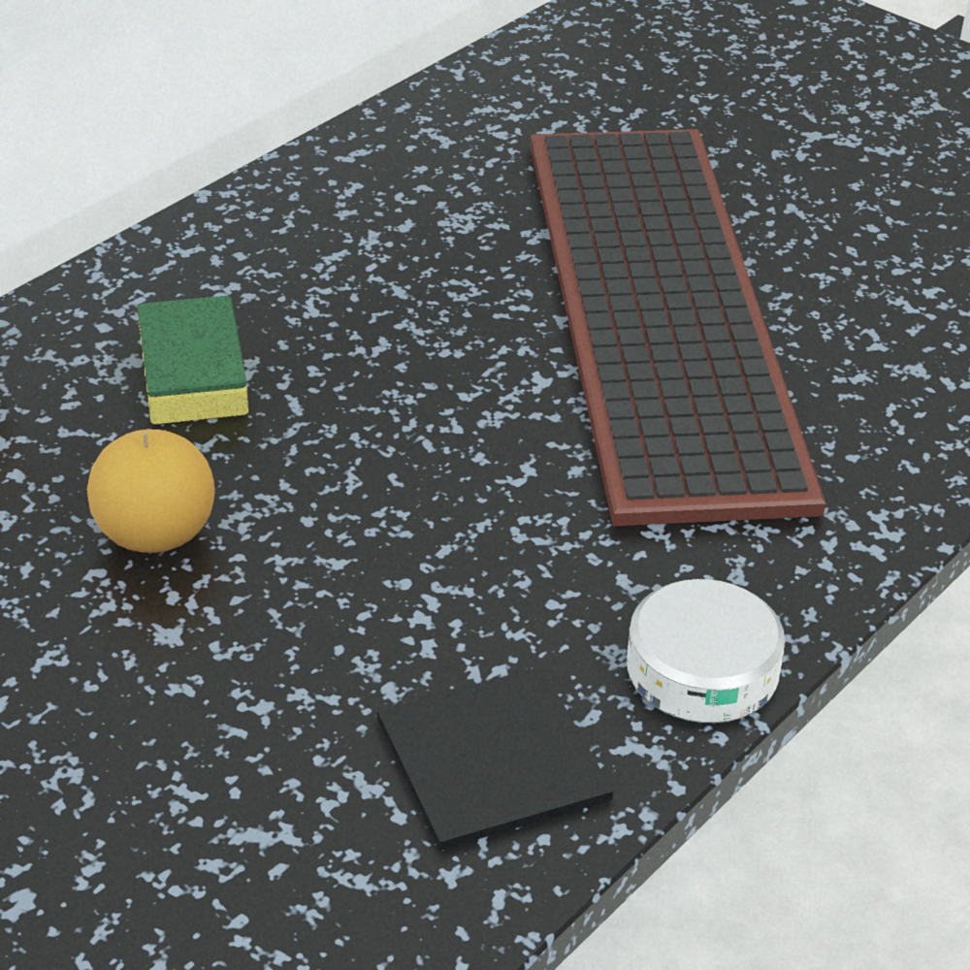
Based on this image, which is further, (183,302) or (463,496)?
(183,302)

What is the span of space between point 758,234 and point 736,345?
16.2 cm

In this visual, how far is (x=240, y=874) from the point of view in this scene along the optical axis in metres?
1.033

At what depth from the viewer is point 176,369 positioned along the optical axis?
130.0 centimetres

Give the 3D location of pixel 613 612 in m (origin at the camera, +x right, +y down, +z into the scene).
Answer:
(0.074, 0.074, 1.183)

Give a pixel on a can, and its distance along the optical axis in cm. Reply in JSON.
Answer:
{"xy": [705, 651], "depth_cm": 111.2}

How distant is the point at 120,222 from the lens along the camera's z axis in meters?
1.700

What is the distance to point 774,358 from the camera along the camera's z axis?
134.8 centimetres

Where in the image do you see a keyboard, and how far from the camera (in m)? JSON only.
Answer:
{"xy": [669, 334], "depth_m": 1.361}

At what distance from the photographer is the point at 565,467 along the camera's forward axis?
128.1 centimetres

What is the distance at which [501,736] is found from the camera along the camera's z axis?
3.606 ft

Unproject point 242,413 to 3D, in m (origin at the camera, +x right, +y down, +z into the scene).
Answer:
(-0.155, -0.046, 1.308)

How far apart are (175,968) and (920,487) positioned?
0.559 meters

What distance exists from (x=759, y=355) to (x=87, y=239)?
2.027 feet

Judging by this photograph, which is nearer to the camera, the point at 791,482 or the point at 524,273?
the point at 791,482

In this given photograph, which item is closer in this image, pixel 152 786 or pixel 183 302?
pixel 152 786

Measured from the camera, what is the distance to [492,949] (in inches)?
39.48

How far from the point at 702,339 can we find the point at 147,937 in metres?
0.571

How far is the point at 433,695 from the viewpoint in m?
1.120
